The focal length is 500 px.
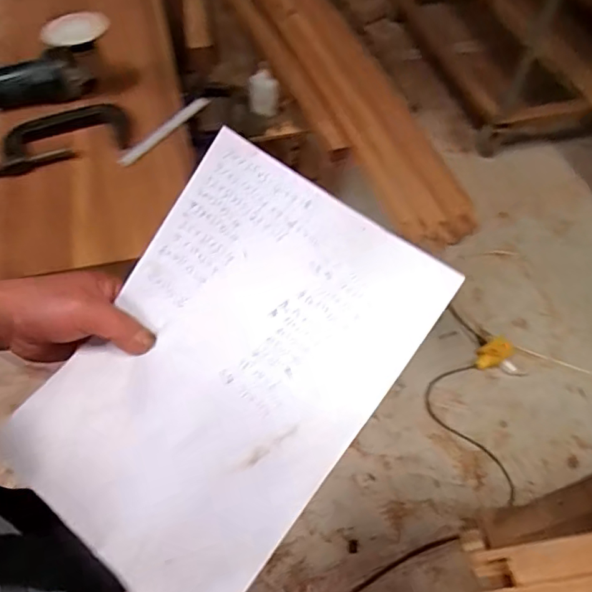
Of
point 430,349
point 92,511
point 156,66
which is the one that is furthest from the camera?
point 430,349

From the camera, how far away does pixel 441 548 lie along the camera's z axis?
1230 millimetres

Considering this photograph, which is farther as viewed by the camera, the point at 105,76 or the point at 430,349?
the point at 430,349

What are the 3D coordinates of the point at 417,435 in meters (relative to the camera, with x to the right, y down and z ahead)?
(0.336, 0.387, 1.386)

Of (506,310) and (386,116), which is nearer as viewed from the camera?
(386,116)

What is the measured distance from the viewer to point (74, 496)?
334 mm

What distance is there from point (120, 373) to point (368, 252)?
0.206 m

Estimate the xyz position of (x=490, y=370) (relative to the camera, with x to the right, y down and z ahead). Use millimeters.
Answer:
(571, 221, 1482)

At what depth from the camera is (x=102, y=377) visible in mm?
373

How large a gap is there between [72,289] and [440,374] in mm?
1278

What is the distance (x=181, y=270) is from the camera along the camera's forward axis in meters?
0.386

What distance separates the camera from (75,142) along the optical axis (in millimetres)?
785

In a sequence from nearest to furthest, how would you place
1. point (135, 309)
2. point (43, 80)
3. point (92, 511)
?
point (92, 511)
point (135, 309)
point (43, 80)

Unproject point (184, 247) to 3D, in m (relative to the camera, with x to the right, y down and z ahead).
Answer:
(-0.086, -0.037, 0.384)

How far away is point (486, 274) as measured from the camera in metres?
1.682

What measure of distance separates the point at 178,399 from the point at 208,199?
0.492 ft

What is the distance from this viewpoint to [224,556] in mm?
313

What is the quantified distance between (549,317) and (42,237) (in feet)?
4.795

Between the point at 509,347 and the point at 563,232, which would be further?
the point at 563,232

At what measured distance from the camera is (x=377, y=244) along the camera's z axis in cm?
36.4

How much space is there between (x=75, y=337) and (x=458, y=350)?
132.4 cm

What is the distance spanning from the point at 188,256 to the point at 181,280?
2.0cm

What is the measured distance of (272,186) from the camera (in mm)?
376
